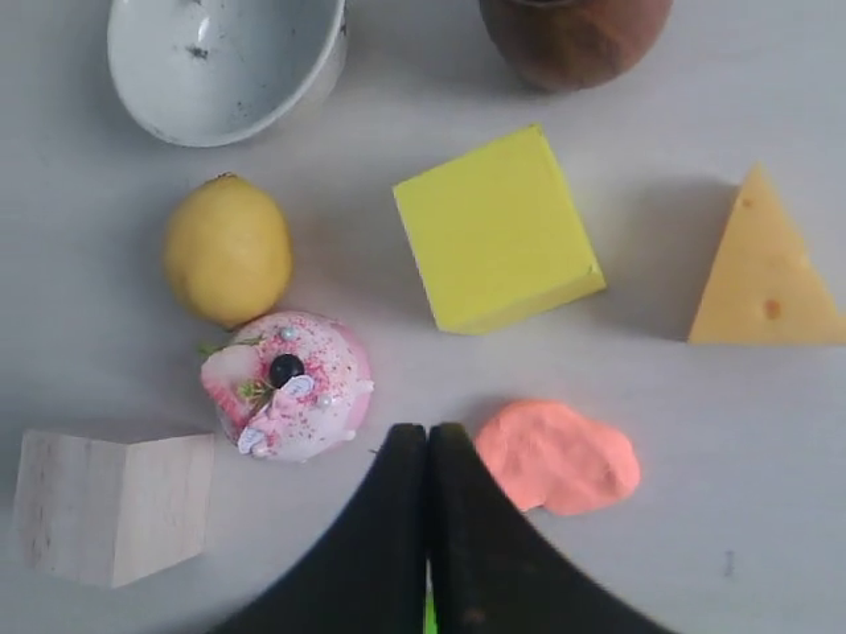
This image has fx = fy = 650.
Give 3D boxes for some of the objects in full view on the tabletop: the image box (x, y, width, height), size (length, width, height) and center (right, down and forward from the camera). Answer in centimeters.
1. yellow cube: [394, 124, 211, 210]; [6.3, 6.1, 6.2]; [3.5, -3.0, 26.9] cm
2. pink decorated donut: [201, 312, 172, 149]; [6.5, 5.9, 5.5]; [-5.6, 3.1, 29.9] cm
3. white wooden block: [15, 428, 199, 160]; [6.3, 6.3, 6.1]; [-14.6, 8.5, 32.3] cm
4. yellow lemon: [164, 174, 128, 155]; [6.4, 5.2, 5.5]; [-8.5, -2.9, 31.6] cm

